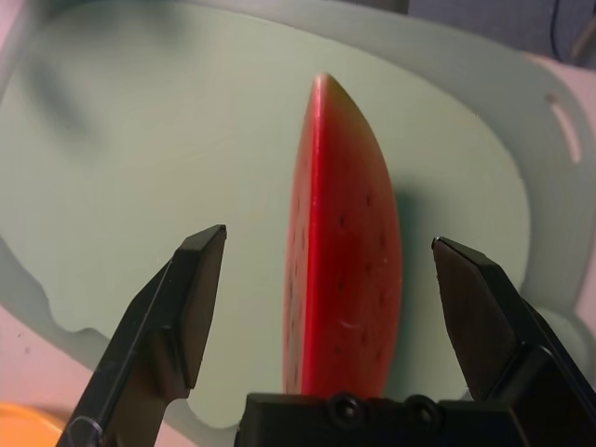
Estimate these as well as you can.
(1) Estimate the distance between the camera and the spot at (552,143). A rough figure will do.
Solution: 0.14 m
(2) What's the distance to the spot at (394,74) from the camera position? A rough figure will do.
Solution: 0.16 m
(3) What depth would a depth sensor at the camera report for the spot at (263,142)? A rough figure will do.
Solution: 0.18 m
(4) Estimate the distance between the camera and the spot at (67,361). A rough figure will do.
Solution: 0.22 m
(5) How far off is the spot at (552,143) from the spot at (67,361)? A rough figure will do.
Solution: 0.28 m
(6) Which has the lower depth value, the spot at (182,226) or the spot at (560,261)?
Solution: the spot at (560,261)
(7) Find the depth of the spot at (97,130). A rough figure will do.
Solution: 0.22 m
